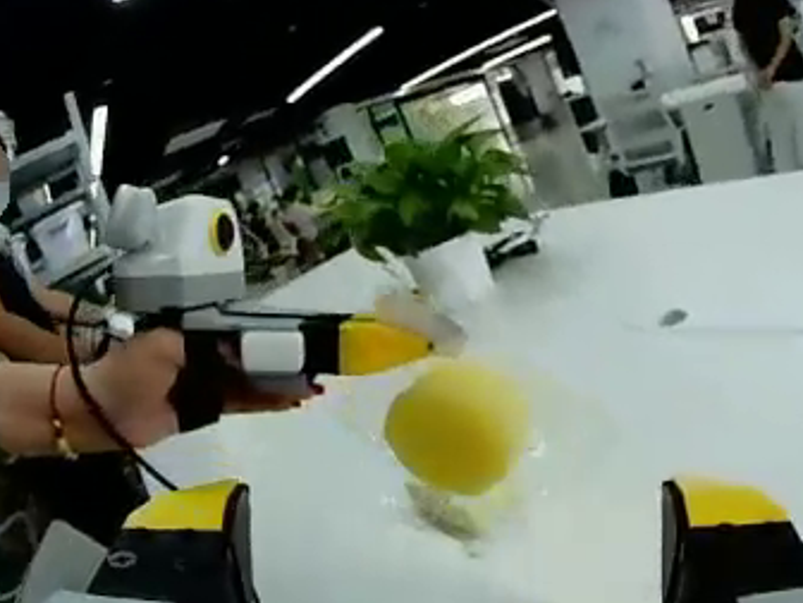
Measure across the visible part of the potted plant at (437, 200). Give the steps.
Physical size ≈ 27.2 cm
Edges: (401, 256), (482, 132)
Size in the image = √((482 − 401)² + (256 − 132)²) = 148 px
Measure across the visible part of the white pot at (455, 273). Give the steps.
Physical size ≈ 12.8 cm
Edges: (421, 289), (485, 262)
Size in the image = √((485 − 421)² + (289 − 262)²) = 69 px
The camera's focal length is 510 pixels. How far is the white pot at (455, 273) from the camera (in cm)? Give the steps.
Distance = focal length × physical size ÷ size in the image = 510 × 12.8 ÷ 69 = 94.6 cm
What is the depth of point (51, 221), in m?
1.930
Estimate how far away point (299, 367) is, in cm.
24.5
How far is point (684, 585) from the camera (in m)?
0.067
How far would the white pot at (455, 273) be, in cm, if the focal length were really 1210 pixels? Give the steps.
Distance = focal length × physical size ÷ size in the image = 1210 × 12.8 ÷ 69 = 224.5 cm
